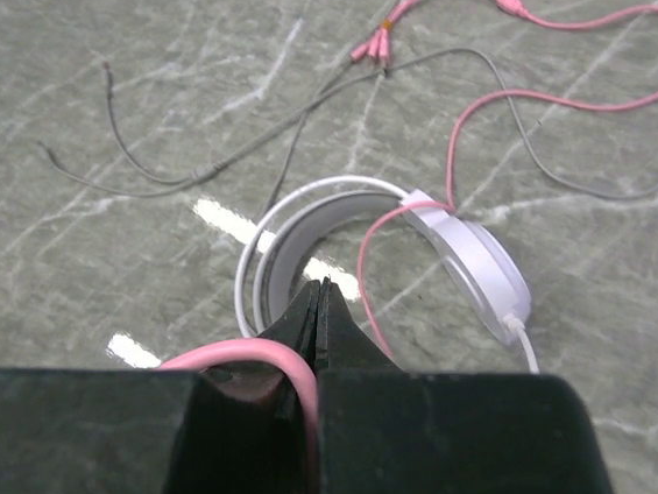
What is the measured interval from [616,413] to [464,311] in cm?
13.6

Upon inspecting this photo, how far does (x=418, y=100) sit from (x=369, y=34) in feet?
0.308

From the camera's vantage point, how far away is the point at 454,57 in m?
0.445

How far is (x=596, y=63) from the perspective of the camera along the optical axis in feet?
1.380

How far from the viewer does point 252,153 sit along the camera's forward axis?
453mm

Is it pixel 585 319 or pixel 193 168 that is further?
pixel 193 168

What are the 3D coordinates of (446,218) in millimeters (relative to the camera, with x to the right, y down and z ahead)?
(88, -21, 339)

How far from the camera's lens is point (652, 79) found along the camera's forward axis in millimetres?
409

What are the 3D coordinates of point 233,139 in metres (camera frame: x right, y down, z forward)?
(-0.096, -0.109, 0.460)

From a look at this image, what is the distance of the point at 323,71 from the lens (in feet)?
1.520

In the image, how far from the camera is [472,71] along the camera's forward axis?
0.438 meters

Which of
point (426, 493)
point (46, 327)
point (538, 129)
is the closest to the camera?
point (426, 493)

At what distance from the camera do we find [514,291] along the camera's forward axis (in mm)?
293

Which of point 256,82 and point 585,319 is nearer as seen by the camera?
point 585,319

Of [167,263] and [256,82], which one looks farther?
[256,82]

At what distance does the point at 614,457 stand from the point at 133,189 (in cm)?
48.2

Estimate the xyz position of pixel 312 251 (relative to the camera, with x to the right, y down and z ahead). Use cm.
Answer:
(-1.5, 0.3, 41.8)

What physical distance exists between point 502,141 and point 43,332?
0.468 m

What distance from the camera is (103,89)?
50.0 centimetres

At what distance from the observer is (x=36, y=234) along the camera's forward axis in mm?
467

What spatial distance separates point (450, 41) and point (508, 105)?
91 mm

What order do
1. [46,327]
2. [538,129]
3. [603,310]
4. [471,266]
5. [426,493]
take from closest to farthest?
[426,493]
[471,266]
[603,310]
[538,129]
[46,327]

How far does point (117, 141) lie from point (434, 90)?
33.0 cm
